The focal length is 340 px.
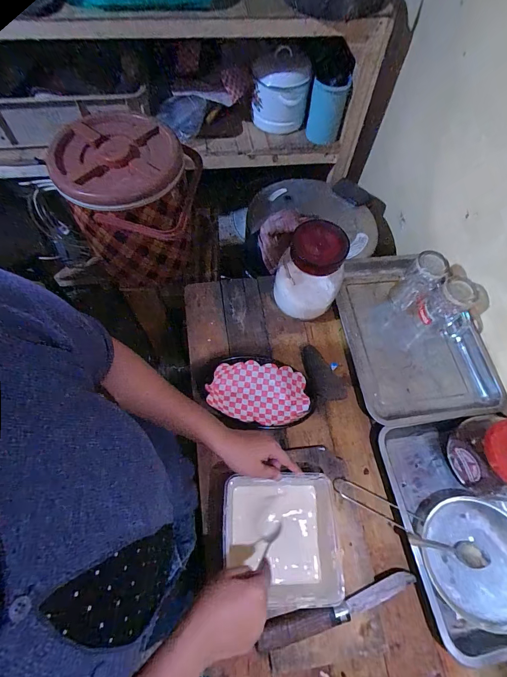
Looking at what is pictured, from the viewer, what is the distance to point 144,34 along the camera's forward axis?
37.16 inches

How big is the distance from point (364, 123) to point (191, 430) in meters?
1.036

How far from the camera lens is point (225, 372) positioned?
66.0 centimetres

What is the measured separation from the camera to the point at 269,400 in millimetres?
668

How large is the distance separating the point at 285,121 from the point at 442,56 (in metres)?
0.442

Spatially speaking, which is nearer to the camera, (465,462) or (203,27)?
(465,462)

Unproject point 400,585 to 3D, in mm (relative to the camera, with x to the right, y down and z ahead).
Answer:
(231, 388, 530)

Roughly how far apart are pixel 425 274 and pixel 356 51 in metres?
0.633

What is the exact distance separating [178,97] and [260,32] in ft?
1.129

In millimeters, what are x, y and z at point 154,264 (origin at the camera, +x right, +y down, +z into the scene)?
(-251, -186, 851)

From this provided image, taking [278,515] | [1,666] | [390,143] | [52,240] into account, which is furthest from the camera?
[52,240]

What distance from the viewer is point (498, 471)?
1.765 feet

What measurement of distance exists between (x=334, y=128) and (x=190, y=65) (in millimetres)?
475

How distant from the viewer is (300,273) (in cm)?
69.5

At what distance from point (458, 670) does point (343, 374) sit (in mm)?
481

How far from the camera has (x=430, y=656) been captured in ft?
1.680

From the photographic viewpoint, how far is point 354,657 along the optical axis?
0.503 meters

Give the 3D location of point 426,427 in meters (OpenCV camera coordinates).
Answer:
(0.337, 0.173, 0.656)

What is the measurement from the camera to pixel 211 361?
697 millimetres

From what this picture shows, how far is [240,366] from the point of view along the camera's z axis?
0.669 meters

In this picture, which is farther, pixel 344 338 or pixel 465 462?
pixel 344 338

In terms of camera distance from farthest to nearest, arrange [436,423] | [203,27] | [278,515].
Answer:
[203,27] > [436,423] > [278,515]

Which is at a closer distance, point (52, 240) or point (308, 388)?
point (308, 388)
